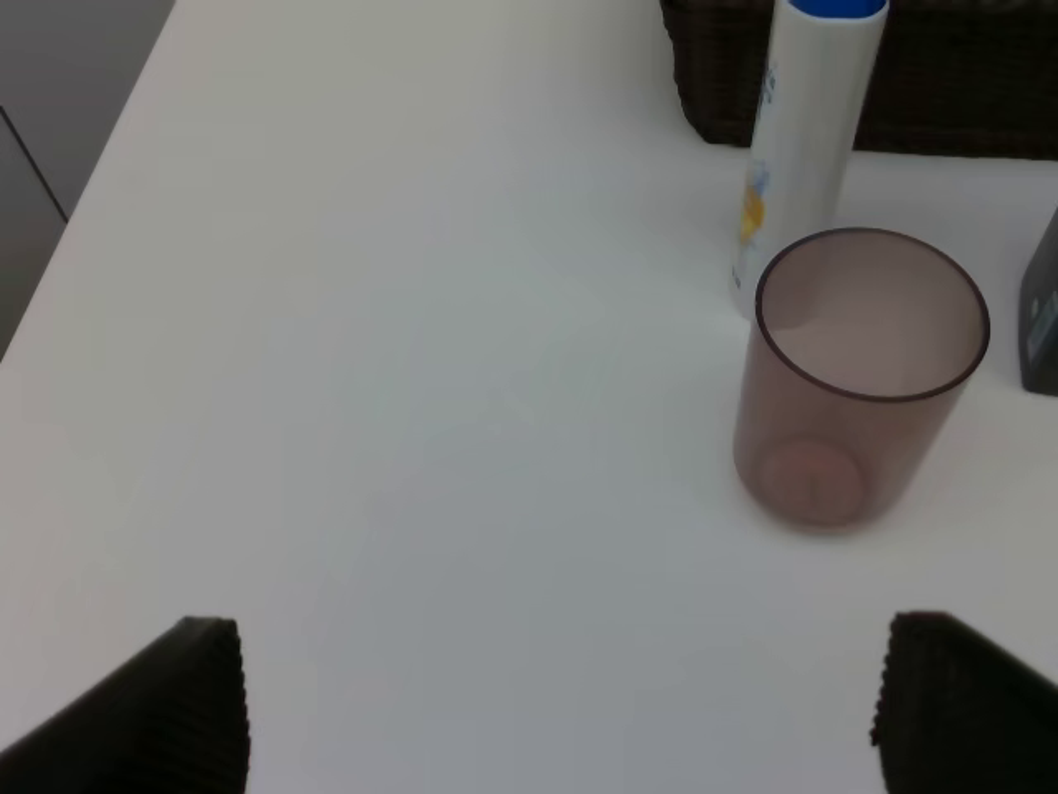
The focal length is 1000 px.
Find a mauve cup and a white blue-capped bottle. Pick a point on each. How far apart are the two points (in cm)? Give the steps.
Mauve cup: at (860, 379), depth: about 37.7 cm
White blue-capped bottle: at (810, 131), depth: about 37.9 cm
Difference in the image plane: about 9.5 cm
Depth difference = 37.9 - 37.7 = 0.2 cm
Total distance = sqrt(difference in the image plane^2 + depth difference^2) = sqrt(9.5^2 + 0.2^2) = 9.5 cm
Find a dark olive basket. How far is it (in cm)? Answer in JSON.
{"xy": [926, 81], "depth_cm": 46.1}
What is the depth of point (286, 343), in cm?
44.9
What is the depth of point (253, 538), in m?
0.392
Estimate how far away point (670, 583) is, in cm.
37.0
